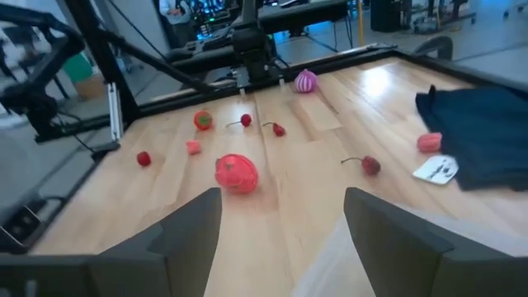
> The white tag located at x=437, y=172 and the navy cloth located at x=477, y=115, which one is more close to the robot fingers? Reply in plain English.
the white tag
> Lateral offset direction of the red cherry located at x=143, y=157 relative to the TCP: left or right? Reply in plain English.
That's left.
> Approach-axis distance from fingertips to the red cherry located at x=143, y=157, please. Reply in plain English.
The red cherry located at x=143, y=157: 0.349 metres.
